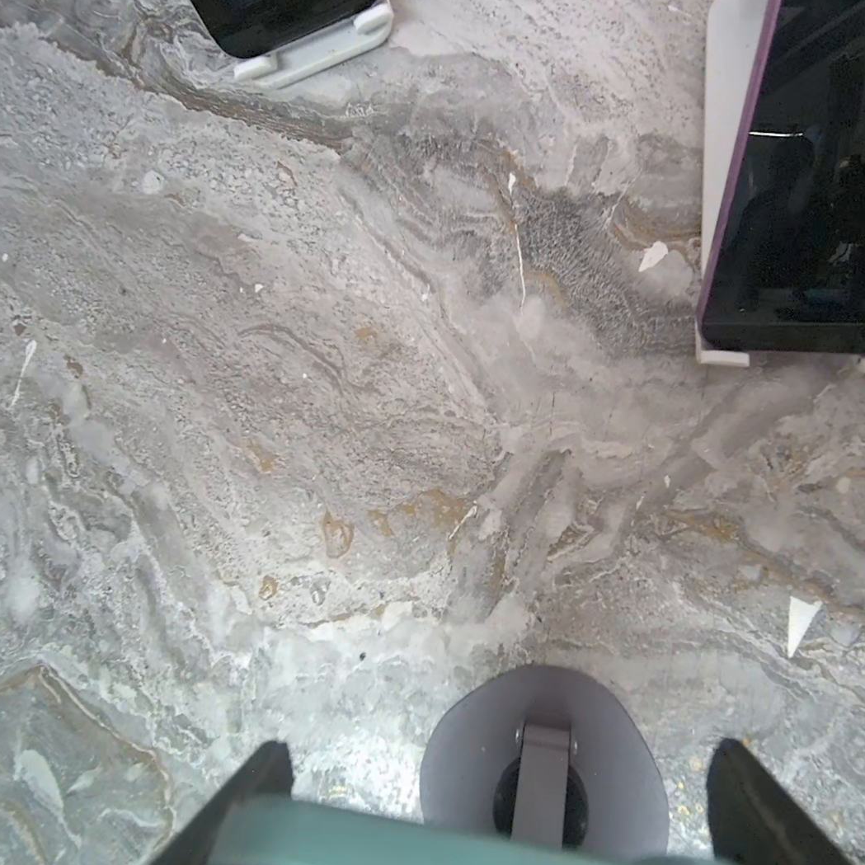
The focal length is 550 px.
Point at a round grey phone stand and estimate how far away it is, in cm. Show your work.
Position in the image: (538, 768)
Endpoints: (432, 734), (660, 777)
Span in the image = √((660 − 432)² + (777 − 734)²) = 232 px
Actual span ≈ 8.1 cm
Distance = focal length × actual span ÷ span in the image = 550 × 8.1 ÷ 232 = 19.2 cm
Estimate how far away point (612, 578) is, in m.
0.199
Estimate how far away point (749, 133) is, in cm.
14.0
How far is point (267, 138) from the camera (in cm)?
23.7
